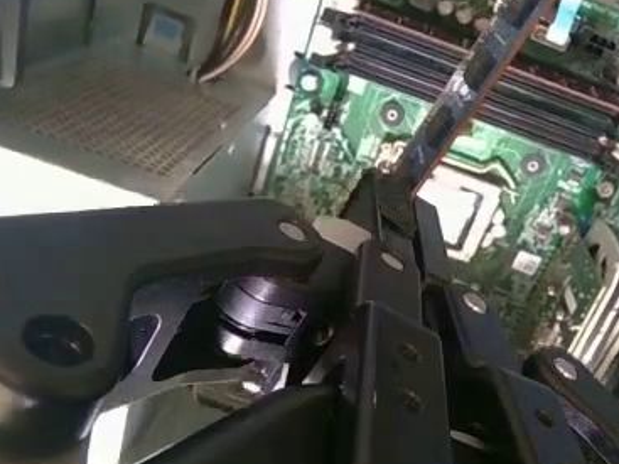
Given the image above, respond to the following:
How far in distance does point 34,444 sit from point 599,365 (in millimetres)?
345

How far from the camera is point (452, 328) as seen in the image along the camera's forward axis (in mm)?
115

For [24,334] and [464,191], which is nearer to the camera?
[24,334]

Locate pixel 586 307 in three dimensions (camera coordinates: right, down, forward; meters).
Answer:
(0.121, 0.033, 0.282)

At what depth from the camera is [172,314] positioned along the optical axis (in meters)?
0.095

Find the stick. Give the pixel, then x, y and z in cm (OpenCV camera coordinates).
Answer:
(486,59), at (4.1, -4.0, 15.1)

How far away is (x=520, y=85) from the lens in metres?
0.304

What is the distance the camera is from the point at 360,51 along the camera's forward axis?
315 millimetres

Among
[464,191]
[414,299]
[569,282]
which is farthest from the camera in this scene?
[464,191]

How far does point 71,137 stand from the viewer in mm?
234

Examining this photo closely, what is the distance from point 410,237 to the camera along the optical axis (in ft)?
0.471

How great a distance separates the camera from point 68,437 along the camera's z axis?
6.9 centimetres

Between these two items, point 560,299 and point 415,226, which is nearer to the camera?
point 415,226

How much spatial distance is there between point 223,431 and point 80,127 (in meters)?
0.192

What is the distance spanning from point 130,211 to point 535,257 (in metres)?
0.291

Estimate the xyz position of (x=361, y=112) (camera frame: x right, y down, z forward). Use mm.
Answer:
(27, -60, 333)

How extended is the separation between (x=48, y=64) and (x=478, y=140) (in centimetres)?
19.7

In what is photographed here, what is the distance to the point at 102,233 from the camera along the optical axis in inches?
3.49
